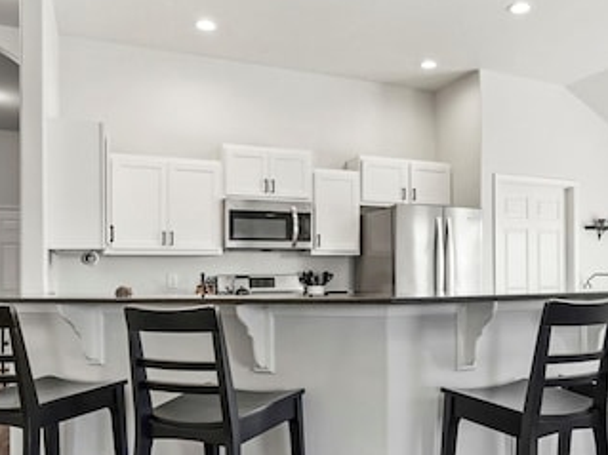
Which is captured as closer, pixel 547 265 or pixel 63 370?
pixel 63 370

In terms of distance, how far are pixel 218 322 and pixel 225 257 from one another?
3.25 meters

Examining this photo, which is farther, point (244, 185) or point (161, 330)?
point (244, 185)

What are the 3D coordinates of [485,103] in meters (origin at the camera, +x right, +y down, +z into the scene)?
(1.59, -1.08, 5.16)

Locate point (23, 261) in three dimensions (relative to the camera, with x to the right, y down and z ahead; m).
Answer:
(-1.44, 0.20, 3.40)

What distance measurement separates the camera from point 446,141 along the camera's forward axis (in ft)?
18.3

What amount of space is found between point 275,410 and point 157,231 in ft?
9.30

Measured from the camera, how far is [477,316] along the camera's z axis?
212 cm

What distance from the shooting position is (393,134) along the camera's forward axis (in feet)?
18.5

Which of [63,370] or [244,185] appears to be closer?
[63,370]

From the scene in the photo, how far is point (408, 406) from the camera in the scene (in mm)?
2126

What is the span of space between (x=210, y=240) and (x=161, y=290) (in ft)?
1.86

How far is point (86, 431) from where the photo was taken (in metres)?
2.66

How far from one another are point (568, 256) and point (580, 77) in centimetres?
164

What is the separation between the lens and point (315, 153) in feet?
17.6

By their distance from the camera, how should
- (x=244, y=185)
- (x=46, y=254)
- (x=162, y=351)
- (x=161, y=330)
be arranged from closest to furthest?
1. (x=161, y=330)
2. (x=162, y=351)
3. (x=46, y=254)
4. (x=244, y=185)

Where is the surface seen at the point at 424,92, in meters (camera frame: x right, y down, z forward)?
(1.17, -1.29, 5.77)

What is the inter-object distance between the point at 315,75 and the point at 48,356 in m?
3.49

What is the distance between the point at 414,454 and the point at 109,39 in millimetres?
3995

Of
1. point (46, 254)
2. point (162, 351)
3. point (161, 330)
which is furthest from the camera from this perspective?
point (46, 254)

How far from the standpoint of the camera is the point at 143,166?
183 inches

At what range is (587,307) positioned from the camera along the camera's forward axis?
5.69 ft

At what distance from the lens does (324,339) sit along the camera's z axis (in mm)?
2225
